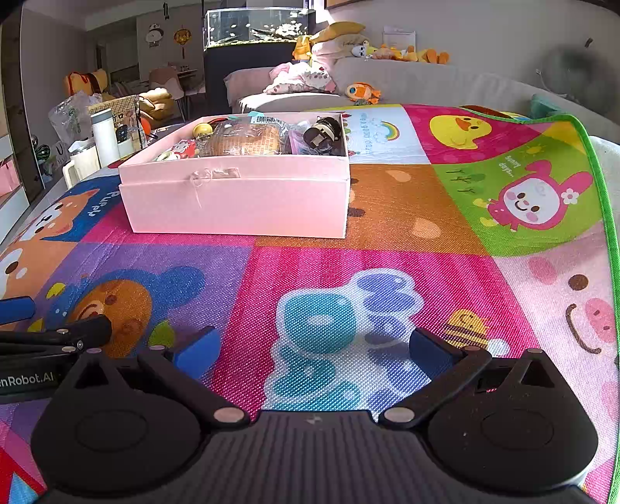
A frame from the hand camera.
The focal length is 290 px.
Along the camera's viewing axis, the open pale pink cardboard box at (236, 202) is 0.209 metres out.
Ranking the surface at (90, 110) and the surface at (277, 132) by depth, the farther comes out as the surface at (90, 110).
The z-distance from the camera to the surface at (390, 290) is 0.183 metres.
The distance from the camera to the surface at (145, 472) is 0.034 metres.
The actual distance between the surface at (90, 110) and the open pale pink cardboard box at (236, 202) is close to 0.954 metres.
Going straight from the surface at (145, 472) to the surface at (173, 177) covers 0.210 metres.
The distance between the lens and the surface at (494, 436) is 0.042 metres.
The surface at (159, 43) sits 3.356 metres from the camera.
